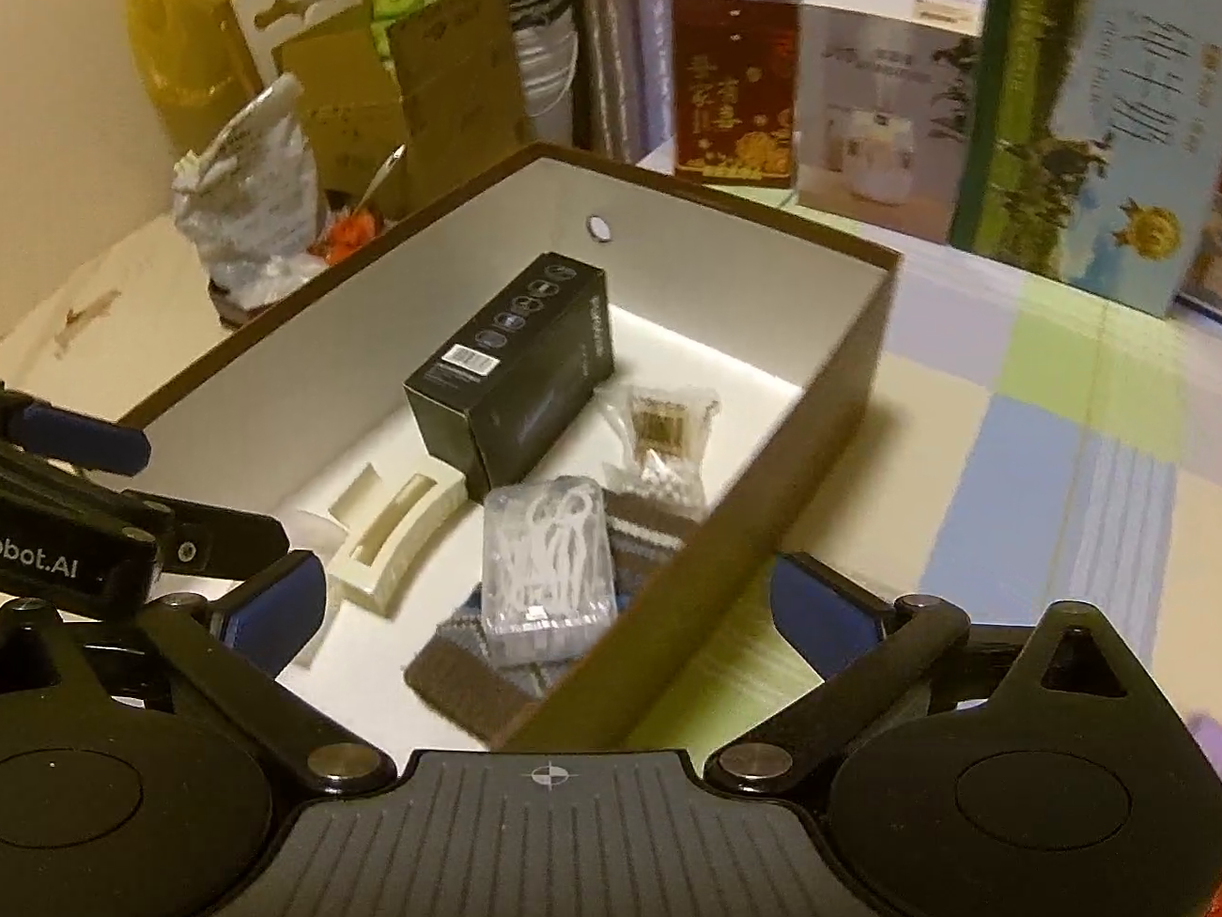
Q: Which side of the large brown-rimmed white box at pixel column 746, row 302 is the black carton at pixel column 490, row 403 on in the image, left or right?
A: Left
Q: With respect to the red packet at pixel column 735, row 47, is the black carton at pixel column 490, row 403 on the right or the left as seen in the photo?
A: Left
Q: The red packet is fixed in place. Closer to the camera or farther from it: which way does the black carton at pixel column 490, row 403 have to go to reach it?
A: Farther
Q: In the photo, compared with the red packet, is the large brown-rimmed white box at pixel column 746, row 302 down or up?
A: Down
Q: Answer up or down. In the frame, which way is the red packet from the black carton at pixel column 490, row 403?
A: Up
